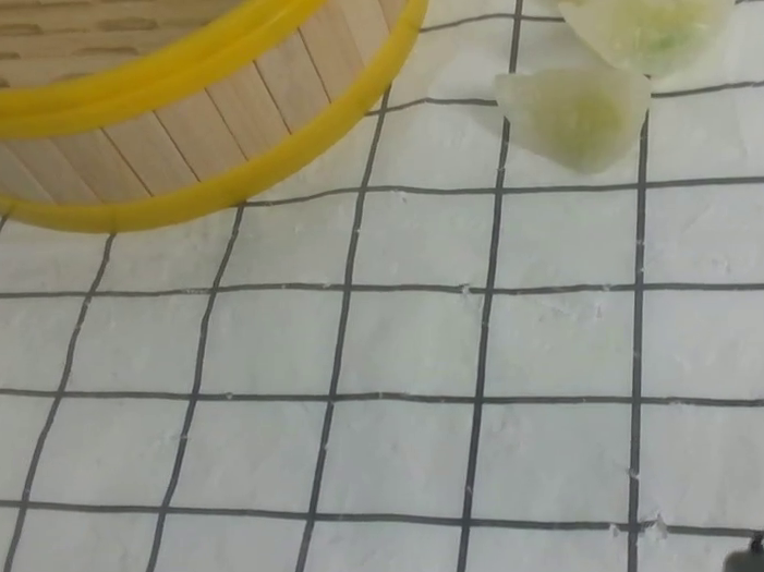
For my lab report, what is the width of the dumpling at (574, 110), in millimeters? I'd estimate 33 mm.
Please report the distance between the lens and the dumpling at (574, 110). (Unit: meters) Estimated at 0.331 m.
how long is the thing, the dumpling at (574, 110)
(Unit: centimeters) Probably 4.6 cm.
